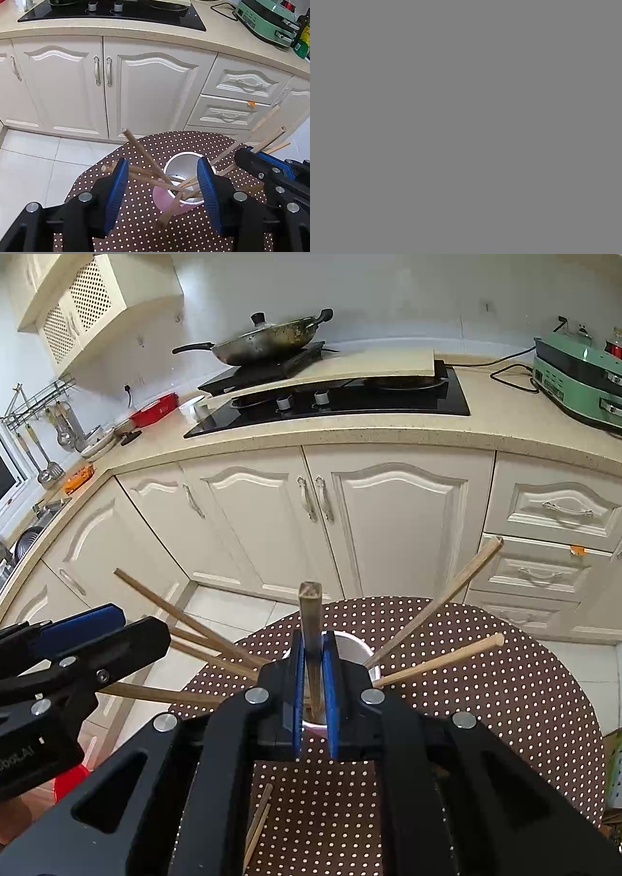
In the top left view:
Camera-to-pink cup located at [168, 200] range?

About 251 millimeters from the camera.

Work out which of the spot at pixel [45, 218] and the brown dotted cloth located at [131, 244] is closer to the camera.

Closer: the spot at pixel [45, 218]

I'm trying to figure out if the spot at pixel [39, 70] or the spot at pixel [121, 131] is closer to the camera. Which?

The spot at pixel [39, 70], I think.

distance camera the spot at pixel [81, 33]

About 513 millimeters from the camera.

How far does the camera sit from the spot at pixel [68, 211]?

That's 66 millimeters.

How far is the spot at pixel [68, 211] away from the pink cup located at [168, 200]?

Approximately 206 millimeters.

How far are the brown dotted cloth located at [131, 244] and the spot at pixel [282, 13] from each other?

It comes to 927 millimeters.

